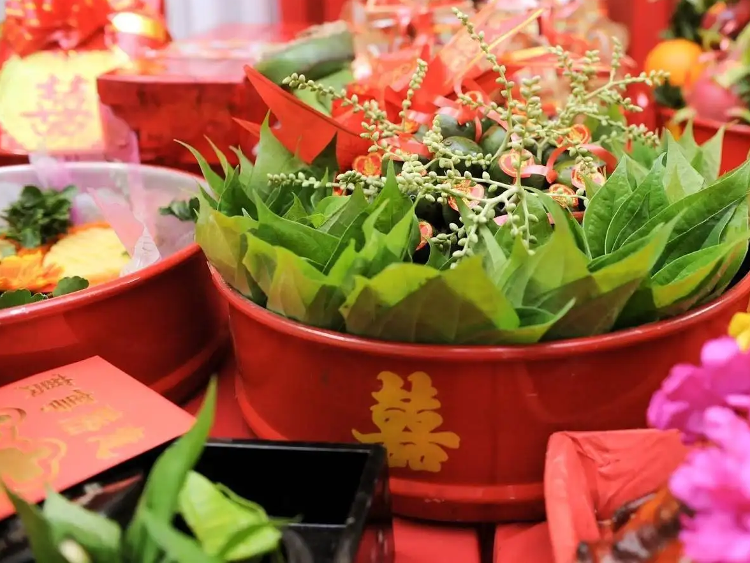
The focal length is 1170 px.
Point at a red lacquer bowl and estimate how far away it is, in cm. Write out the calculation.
Pixel: (458, 399)
Endpoints: (242, 407), (743, 309)
Apparent size = √((743 - 242)² + (407 - 309)²) = 510 px
Physical size ≈ 31.6 cm
Distance from the camera = focal length · physical size / apparent size = 1170 · 31.6 / 510 = 72.5 cm
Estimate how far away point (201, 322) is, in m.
0.884
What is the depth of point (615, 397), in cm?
72.5
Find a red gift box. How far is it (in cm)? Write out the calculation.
Pixel: (192, 94)
Endpoints: (131, 126), (304, 26)
Apparent size = √((304 - 131)² + (126 - 26)²) = 200 px
Physical size ≈ 17.7 cm
Distance from the camera = focal length · physical size / apparent size = 1170 · 17.7 / 200 = 103.5 cm
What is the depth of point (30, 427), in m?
0.700
